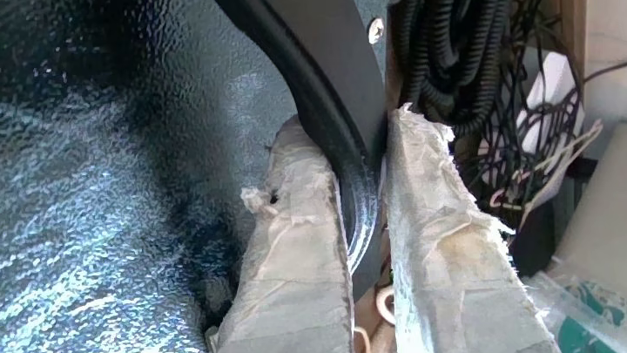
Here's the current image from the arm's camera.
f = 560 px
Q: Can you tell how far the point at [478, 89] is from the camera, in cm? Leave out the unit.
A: 68.8
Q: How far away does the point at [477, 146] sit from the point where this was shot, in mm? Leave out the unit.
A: 862
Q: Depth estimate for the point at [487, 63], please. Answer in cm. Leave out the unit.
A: 66.9
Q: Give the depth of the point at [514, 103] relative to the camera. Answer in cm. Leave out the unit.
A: 81.6
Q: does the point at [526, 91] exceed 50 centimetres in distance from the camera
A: yes
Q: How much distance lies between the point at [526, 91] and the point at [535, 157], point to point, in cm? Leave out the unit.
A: 11.5
